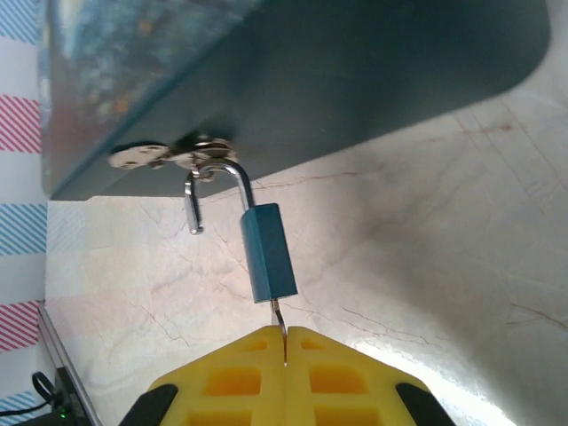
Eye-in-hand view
Query: Which of these two is further from the camera: the padlock at x=268, y=254, the box at x=355, y=71?
Result: the padlock
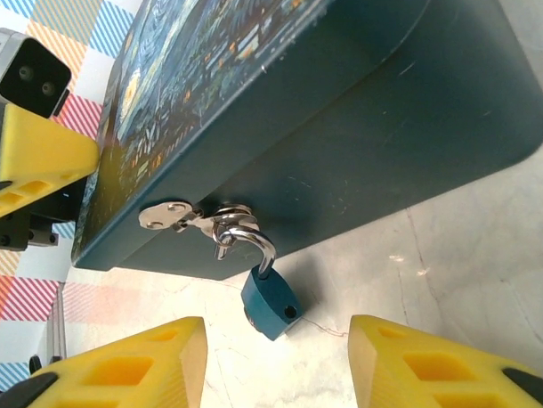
Query: Which of these two is further from the camera: the point at x=506, y=12, the box at x=364, y=120?
Result: the point at x=506, y=12
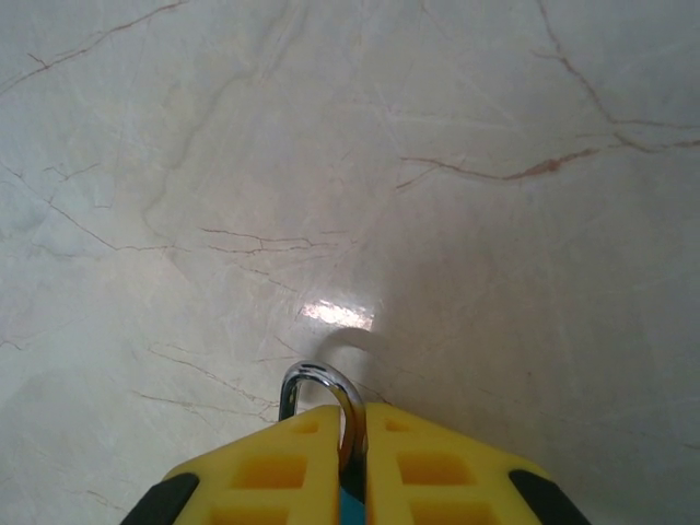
Query: Which of these two is further from the camera: the table at x=328, y=164, the point at x=252, y=388?
Result: the point at x=252, y=388
